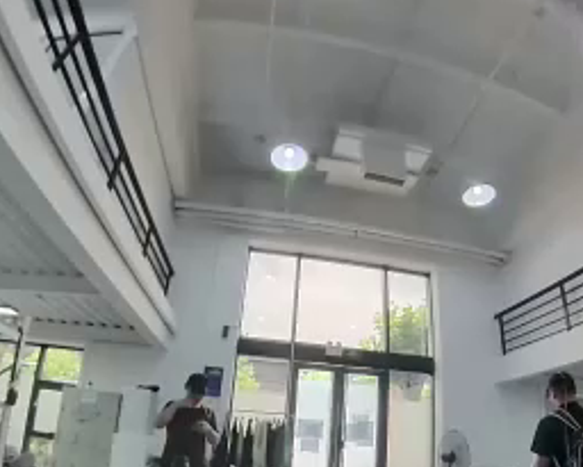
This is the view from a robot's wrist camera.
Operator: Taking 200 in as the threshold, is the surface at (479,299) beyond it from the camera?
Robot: Yes
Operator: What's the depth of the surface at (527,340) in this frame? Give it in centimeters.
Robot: About 500.7 cm.
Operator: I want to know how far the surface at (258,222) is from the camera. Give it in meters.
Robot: Approximately 6.039 m.
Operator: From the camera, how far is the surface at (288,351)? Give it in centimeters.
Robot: It's about 539.8 cm away.
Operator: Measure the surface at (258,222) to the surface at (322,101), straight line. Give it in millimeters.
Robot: Roughly 2176 mm.
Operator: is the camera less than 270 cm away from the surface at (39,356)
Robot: No
